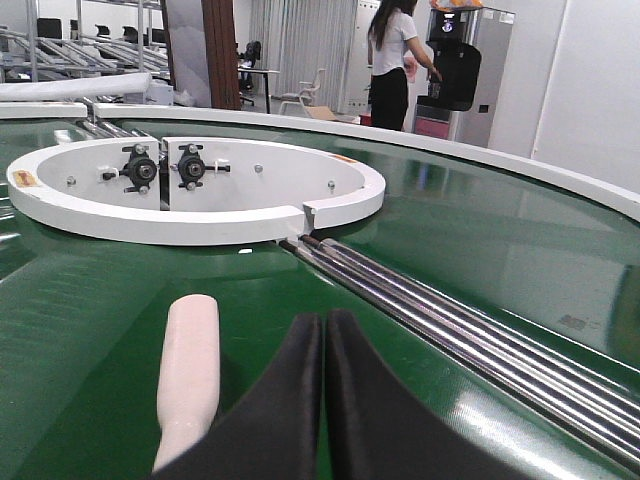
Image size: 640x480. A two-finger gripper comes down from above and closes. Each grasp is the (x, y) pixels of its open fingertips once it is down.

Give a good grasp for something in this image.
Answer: [[142, 401], [235, 394]]

